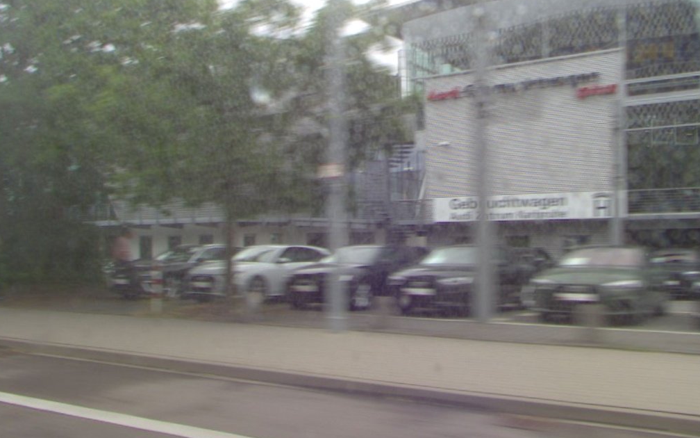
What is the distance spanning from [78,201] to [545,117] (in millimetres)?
18165

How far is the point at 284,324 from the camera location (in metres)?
11.2

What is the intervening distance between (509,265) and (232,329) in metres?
6.61

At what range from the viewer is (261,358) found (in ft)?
27.9

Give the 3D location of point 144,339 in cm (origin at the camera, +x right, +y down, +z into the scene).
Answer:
(-303, 172, 1023)

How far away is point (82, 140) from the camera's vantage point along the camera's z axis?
12.8 m

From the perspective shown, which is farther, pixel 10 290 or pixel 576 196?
pixel 576 196

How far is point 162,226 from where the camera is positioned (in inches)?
1524

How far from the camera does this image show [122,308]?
14726mm

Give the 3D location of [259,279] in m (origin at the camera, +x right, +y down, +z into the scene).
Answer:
(-2.09, 1.37, 15.95)

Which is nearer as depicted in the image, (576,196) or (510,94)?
(576,196)

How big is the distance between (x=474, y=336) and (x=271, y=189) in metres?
4.42

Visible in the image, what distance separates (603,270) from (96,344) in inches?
323

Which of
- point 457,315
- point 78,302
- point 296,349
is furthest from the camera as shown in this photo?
point 78,302

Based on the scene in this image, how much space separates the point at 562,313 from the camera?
1132 centimetres

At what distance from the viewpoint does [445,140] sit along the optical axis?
30692mm

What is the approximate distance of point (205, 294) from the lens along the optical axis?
51.8 feet

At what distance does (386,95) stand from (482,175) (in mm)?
3405

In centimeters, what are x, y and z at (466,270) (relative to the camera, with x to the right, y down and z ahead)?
(227, 96, 1311)

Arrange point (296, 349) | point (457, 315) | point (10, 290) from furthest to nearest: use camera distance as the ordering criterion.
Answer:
1. point (10, 290)
2. point (457, 315)
3. point (296, 349)

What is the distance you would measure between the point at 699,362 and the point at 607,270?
4.26 m

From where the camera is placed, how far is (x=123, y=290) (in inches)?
683
